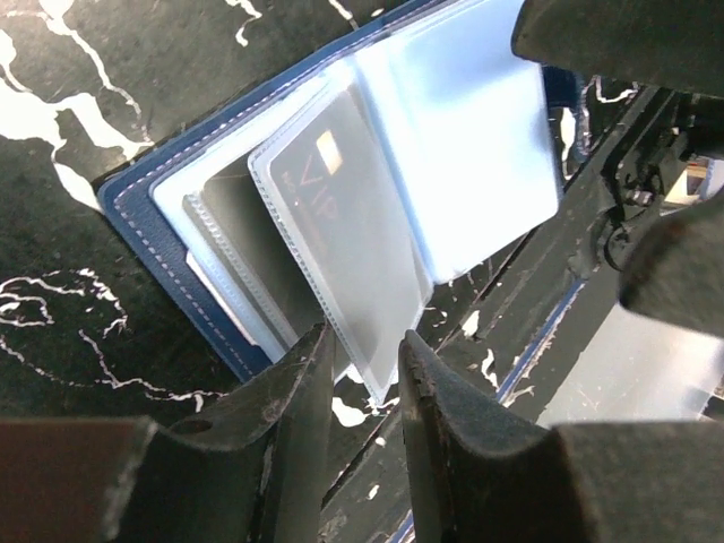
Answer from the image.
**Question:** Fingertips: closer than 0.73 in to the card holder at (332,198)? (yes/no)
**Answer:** no

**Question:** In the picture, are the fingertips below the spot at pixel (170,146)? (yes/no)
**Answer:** yes

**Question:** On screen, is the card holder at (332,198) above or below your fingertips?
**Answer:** above

